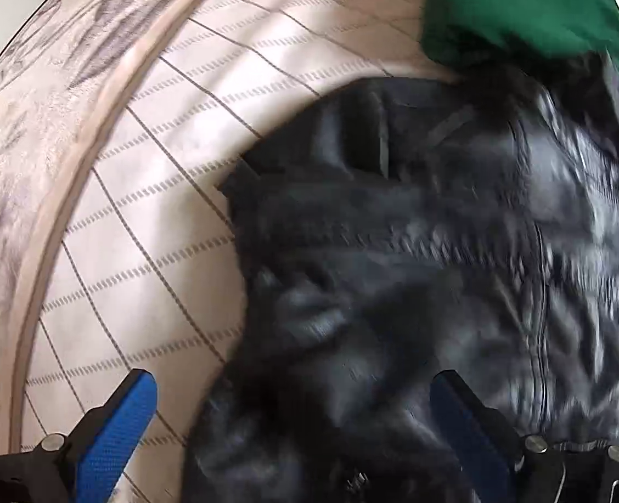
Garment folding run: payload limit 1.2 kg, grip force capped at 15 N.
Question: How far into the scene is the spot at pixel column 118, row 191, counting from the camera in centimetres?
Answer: 23.7 cm

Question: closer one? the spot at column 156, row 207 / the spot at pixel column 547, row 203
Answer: the spot at pixel column 547, row 203

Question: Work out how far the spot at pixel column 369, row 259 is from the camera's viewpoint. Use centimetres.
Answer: 18.5 cm

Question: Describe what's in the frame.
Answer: An open gripper with blue pads is over a shiny black leather-like garment lying on pale patterned fabric, with a green item at the top right.

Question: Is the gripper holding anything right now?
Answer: No, the jaws are open with nothing gripped between them.

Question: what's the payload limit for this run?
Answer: 1.2 kg

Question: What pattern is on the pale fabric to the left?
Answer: Crossing dark lines and dashed grey stripes

